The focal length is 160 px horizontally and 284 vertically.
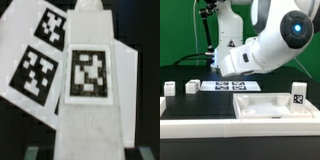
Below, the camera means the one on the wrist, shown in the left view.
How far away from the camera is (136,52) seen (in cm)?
25.7

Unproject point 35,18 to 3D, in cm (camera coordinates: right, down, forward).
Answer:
(-7.1, -5.6, 25.6)

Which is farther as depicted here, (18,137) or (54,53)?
(54,53)

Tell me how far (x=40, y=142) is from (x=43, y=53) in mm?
80

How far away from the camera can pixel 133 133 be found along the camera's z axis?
7.67 inches

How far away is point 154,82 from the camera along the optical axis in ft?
0.773

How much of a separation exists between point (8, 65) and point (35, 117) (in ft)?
0.198

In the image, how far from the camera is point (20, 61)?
0.706ft

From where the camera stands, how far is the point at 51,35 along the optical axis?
24.5 centimetres

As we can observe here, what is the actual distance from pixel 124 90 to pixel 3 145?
0.154m

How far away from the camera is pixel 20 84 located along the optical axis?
20.0 cm

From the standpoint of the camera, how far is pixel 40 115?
18.7 centimetres

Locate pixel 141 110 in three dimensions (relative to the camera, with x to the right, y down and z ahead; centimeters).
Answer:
(8.1, 2.2, 21.1)

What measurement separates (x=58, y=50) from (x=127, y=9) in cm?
15.0

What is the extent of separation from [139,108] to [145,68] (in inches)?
1.93

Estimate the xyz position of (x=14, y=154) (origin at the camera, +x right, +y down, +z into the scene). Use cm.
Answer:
(-6.7, 4.3, 16.6)

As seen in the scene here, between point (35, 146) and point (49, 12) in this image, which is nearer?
point (35, 146)

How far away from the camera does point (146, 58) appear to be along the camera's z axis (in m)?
0.254

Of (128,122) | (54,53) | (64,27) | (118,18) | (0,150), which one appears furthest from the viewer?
(118,18)

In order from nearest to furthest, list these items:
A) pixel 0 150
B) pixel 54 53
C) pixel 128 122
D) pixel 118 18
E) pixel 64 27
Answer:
1. pixel 0 150
2. pixel 128 122
3. pixel 54 53
4. pixel 64 27
5. pixel 118 18

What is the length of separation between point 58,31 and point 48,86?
6.7cm

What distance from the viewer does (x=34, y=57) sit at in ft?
0.728

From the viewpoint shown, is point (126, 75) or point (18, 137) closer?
point (18, 137)
